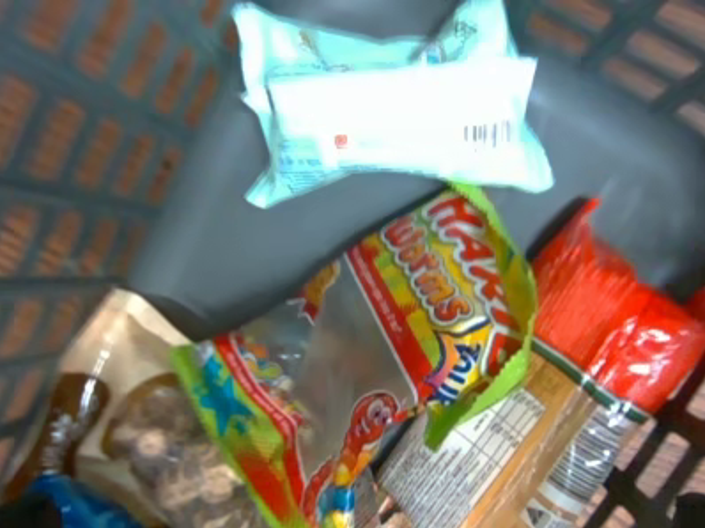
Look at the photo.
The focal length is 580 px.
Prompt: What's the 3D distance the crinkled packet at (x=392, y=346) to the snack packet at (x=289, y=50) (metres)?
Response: ~0.120 m

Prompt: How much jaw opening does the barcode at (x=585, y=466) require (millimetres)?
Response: Around 17 mm across.

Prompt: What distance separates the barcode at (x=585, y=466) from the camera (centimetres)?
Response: It's 22.4 cm away.

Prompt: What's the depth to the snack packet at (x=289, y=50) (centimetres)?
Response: Looks like 22.0 cm.

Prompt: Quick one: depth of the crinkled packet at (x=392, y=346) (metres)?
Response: 0.218 m from the camera.

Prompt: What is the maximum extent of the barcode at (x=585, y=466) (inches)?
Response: Somewhere around 1.5 in.

